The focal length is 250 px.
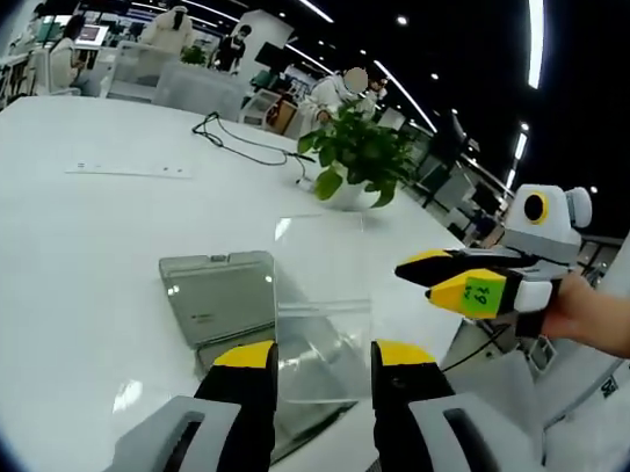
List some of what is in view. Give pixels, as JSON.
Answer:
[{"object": "divider", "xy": [320, 295]}]

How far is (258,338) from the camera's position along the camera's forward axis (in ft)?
0.748

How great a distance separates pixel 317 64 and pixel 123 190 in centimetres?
575.0

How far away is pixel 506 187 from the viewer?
4.228 meters

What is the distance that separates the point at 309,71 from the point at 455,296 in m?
5.900

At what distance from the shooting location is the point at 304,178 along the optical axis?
777 millimetres

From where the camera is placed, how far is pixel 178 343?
201 millimetres

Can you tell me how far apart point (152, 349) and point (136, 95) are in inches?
64.08

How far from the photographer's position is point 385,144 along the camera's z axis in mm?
597

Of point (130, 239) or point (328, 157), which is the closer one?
point (130, 239)

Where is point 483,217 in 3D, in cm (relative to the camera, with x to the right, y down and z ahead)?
(333.8, -36.9, 402.4)

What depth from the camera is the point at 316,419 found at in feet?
0.665

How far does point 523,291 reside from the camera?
0.107m

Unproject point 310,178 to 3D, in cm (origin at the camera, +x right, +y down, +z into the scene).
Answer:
(-1.7, -20.3, 84.0)

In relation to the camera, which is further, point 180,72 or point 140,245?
point 180,72

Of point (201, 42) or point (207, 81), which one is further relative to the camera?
point (201, 42)

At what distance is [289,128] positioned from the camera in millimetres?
4384

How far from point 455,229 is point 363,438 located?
5480mm
